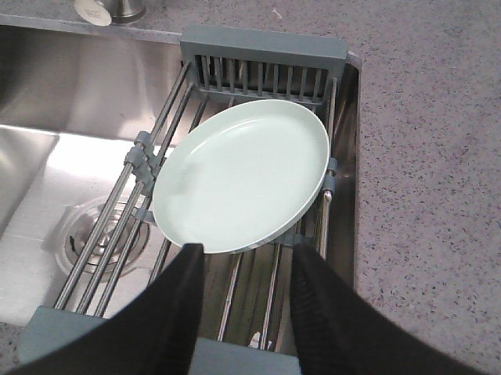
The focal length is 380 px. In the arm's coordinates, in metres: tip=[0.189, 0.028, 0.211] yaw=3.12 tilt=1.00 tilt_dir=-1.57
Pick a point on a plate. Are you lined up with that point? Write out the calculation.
Plate: pixel (242, 175)
Where the gripper would land if it went straight down: (252, 358)
Offset right in the image ≈ -0.011 m
Offset up in the image ≈ 0.179 m
Image right, in the arm's axes = (cos(yaw), sin(yaw)) = (cos(3.12), sin(3.12)) = (-1.000, 0.022)
Image up, in the arm's axes = (-sin(yaw), cos(yaw)) = (-0.022, -1.000)
Move = offset right × image right + offset up × image up = -0.011 × (-1.000, 0.022) + 0.179 × (-0.022, -1.000) = (0.007, -0.179) m
Target = tip + move = (0.189, 0.028) + (0.007, -0.179) = (0.196, -0.151) m
Length of the move = √(0.007² + (-0.179)²) = 0.179 m
Lined up (within 0.02 m)? 0.179 ≥ 0.02, so no
